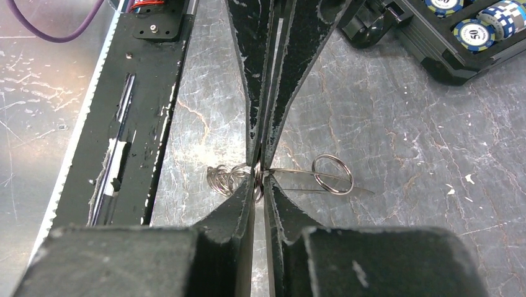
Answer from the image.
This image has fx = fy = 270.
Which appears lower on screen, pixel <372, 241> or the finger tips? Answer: pixel <372, 241>
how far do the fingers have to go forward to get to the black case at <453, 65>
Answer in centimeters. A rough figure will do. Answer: 16 cm
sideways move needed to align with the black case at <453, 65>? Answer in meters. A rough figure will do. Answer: 0.20 m right
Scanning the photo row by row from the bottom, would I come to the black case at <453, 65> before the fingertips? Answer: no
